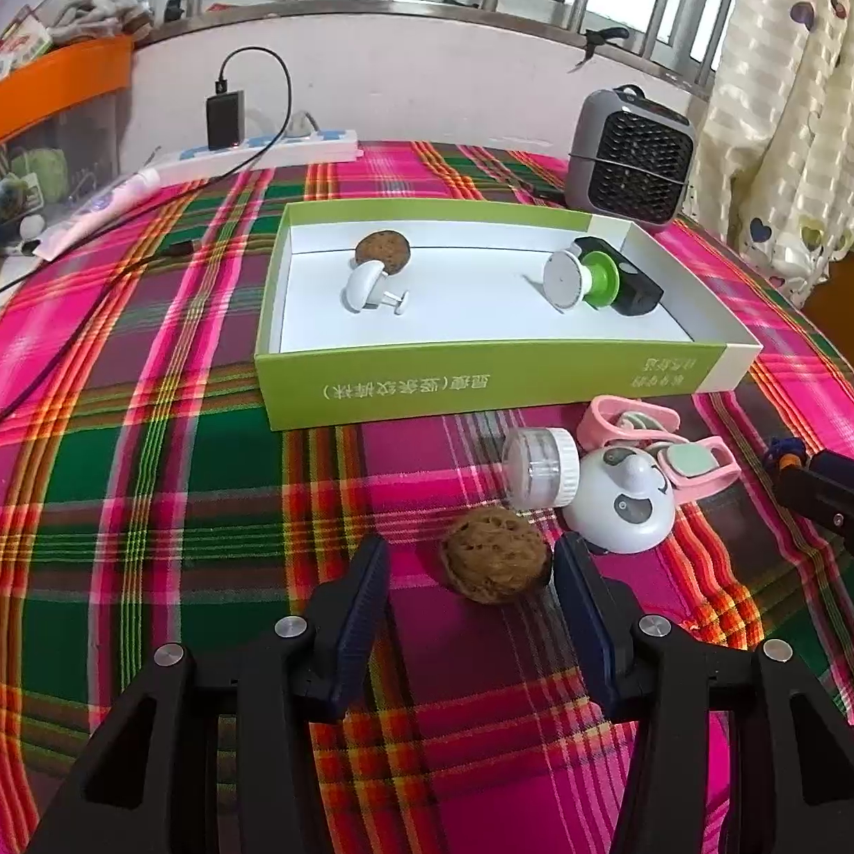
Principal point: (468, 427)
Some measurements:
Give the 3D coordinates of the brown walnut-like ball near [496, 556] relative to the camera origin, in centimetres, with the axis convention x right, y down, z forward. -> (0.7, 3.2, 10.7)
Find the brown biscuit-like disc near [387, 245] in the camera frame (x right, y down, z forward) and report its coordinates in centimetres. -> (-4.3, -9.8, 20.5)
